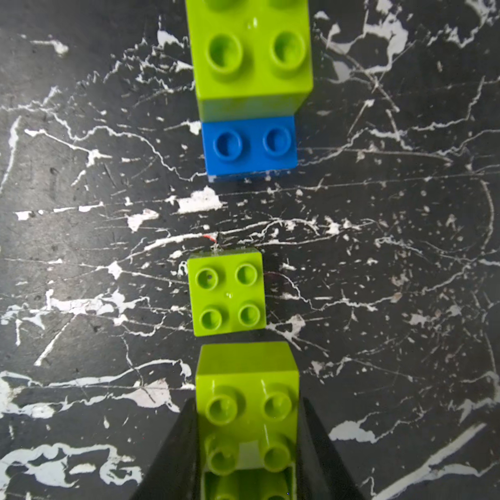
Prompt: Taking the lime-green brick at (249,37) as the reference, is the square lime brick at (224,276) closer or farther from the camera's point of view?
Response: farther

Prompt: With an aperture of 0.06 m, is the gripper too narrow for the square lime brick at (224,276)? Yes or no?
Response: no

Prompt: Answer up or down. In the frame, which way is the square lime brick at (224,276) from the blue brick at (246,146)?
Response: down

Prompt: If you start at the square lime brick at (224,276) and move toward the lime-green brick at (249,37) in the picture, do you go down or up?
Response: up

